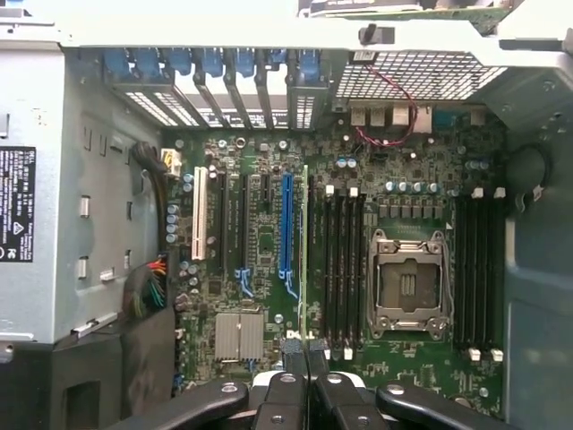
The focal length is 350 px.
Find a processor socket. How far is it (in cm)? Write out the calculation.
Position in the image: (406, 278)
Edge pixels: (407, 329), (409, 240)
Size in the image = √((409 - 407)² + (329 - 240)²) = 89 px
Physical size ≈ 8.3 cm
Distance from the camera = focal length × physical size / size in the image = 350 × 8.3 / 89 = 32.6 cm
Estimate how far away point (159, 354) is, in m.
0.278
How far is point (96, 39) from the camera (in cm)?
19.0
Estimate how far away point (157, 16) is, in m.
0.189
